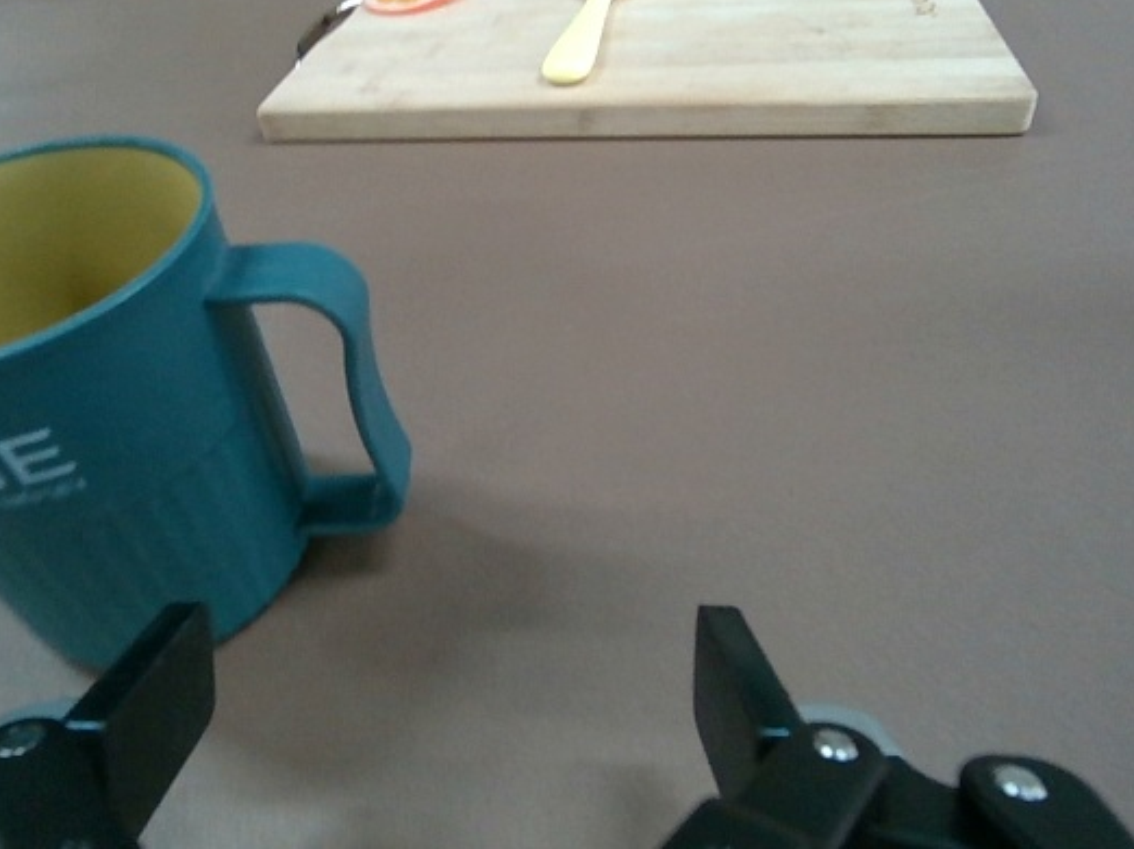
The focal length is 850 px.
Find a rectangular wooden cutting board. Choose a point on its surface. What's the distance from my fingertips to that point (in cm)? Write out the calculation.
Where the fingertips would meet: at (453, 655), depth ≈ 16.4 cm
Rectangular wooden cutting board: at (843, 29), depth ≈ 38.5 cm
Forward = object depth − fingertip depth = 38.5 − 16.4 = 22.1 cm
Right of the fingertips ≈ 16.5 cm
Down from the fingertips ≈ -20.4 cm
Distance = √(forward² + right² + down²) = √(22.1² + 16.5² + (-20.4)²) = 34.3 cm
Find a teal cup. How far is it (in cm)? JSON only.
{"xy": [33, 337], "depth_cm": 13.7}
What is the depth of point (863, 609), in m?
0.19
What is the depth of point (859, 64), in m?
0.35
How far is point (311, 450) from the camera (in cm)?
24.3
